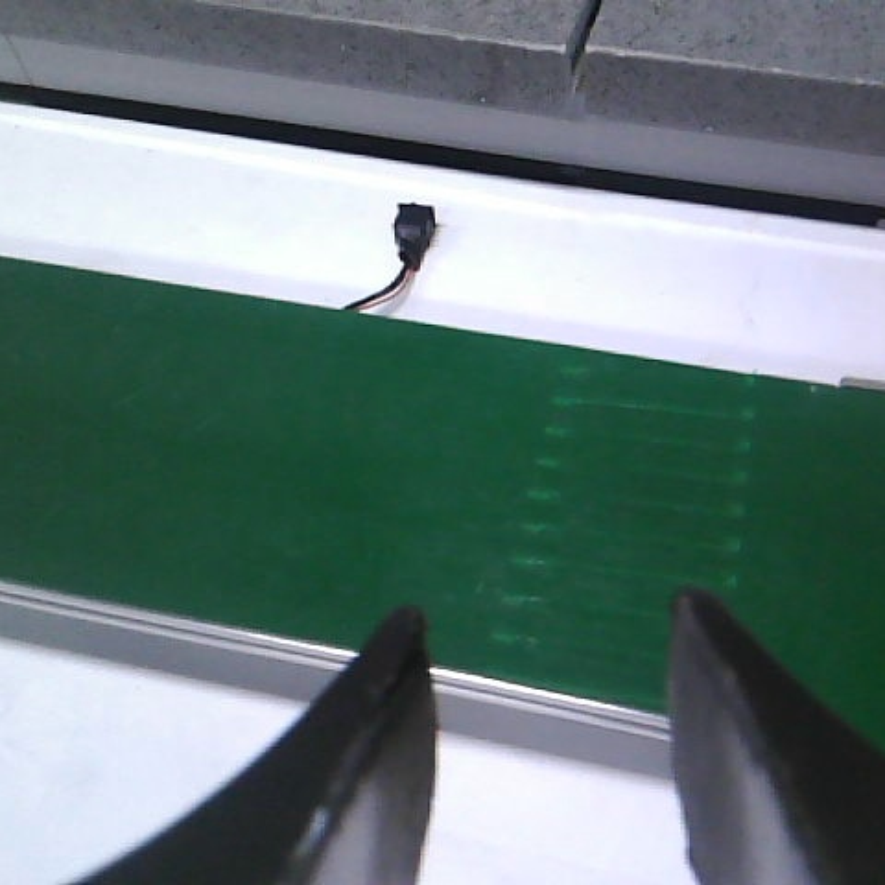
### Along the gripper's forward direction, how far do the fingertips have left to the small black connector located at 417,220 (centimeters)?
41.5 centimeters

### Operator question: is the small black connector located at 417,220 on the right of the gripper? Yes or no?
No

